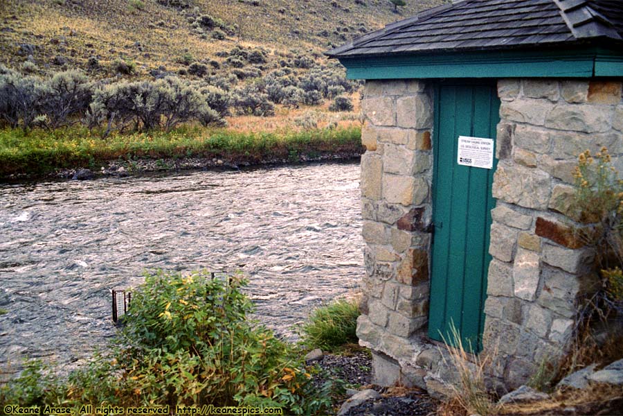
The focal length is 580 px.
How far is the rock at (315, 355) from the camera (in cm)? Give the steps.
Endpoints: (304, 358), (323, 353)
Actual size ≈ 20.1 cm
Size in pixels = √((323 - 304)² + (358 - 353)²) = 20 px
Depth = focal length · actual size / size in pixels = 580 · 20.1 / 20 = 582.9 cm
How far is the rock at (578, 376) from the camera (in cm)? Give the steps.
Endpoints: (556, 386), (594, 370)
Actual size ≈ 23.8 cm
Size in pixels = √((594 - 556)² + (386 - 370)²) = 41 px
Depth = focal length · actual size / size in pixels = 580 · 23.8 / 41 = 336.7 cm
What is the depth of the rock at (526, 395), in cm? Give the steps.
Endpoints: (498, 400), (549, 396)
Actual size ≈ 29.9 cm
Size in pixels = √((549 - 498)² + (400 - 396)²) = 51 px
Depth = focal length · actual size / size in pixels = 580 · 29.9 / 51 = 340.0 cm
